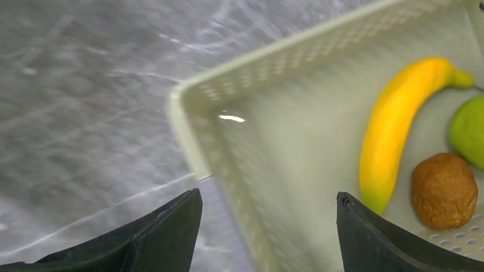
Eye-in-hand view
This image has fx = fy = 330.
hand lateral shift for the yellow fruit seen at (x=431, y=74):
Right by 0.136 m
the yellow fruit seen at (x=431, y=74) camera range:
0.279 m
